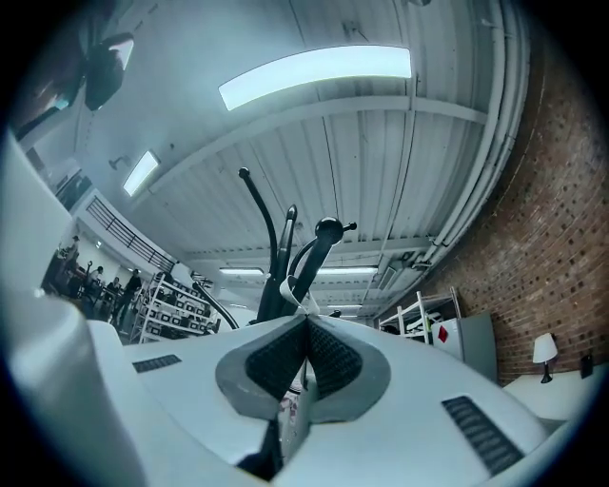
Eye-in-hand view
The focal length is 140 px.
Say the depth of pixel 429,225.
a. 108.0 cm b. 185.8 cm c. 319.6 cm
b. 185.8 cm
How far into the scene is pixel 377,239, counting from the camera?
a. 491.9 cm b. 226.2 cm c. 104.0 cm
b. 226.2 cm
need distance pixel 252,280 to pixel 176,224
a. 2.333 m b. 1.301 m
a. 2.333 m
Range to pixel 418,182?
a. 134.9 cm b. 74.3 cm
a. 134.9 cm
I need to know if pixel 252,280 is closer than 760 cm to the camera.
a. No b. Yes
b. Yes
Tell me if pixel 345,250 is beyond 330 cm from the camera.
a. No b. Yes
a. No
